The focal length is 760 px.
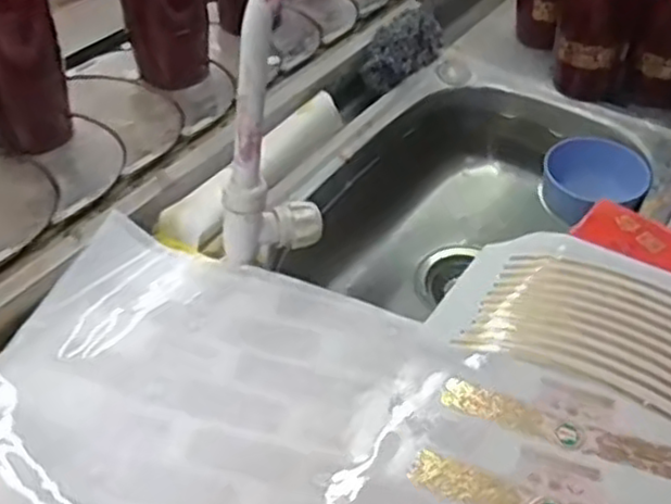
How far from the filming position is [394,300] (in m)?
0.802

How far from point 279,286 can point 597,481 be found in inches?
11.52

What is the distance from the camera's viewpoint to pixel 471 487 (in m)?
0.511

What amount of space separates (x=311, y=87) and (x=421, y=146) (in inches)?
7.31

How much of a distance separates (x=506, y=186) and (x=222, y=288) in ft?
1.272

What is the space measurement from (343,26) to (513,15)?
0.236 metres

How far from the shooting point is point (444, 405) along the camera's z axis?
0.553 m

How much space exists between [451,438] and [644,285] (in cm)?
23.8

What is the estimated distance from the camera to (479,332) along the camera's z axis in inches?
23.96

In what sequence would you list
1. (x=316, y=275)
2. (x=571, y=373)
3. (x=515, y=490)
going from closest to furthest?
(x=515, y=490) < (x=571, y=373) < (x=316, y=275)

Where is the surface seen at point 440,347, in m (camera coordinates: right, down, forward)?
(0.085, 0.075, 0.599)

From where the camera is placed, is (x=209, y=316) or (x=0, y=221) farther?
(x=0, y=221)

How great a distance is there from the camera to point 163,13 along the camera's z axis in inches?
31.24

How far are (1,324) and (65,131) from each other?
0.236 meters

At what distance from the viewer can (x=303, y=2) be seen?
997 mm

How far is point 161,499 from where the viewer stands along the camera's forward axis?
0.516 meters

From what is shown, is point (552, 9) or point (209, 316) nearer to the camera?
point (209, 316)

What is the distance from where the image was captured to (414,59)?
2.928ft

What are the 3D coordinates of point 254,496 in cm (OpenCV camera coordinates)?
(-5.0, 16.0, 51.4)

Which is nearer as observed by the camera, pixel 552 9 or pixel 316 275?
pixel 552 9

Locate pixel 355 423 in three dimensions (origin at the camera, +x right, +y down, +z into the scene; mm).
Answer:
(17, 121, 545)

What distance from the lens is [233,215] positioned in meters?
0.628

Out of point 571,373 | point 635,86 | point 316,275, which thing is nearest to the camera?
point 571,373
